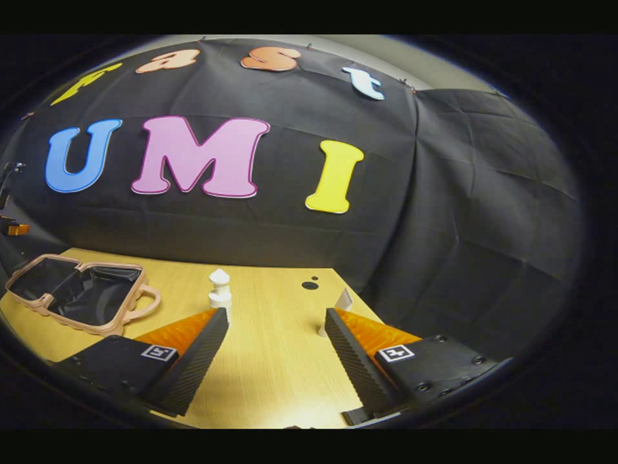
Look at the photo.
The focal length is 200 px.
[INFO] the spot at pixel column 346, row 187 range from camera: 62.0 centimeters
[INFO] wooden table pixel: column 261, row 374
